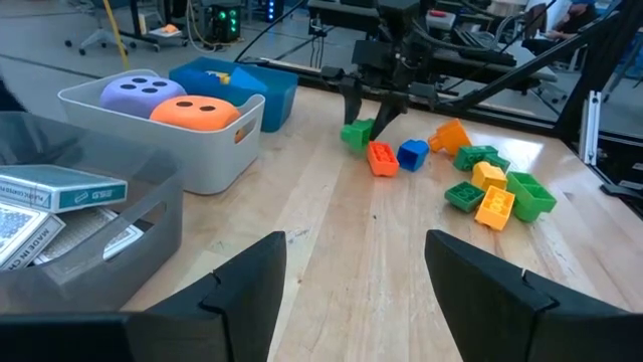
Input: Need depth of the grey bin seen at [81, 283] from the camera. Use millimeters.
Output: Somewhere near 202 millimeters.
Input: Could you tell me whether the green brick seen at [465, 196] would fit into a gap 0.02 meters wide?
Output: No
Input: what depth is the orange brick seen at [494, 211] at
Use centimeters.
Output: About 38.3 centimeters from the camera.
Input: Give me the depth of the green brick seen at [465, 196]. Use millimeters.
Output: The depth is 408 millimeters.
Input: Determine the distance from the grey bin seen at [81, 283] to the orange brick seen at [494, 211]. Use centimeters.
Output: Estimated: 39.9 centimeters.
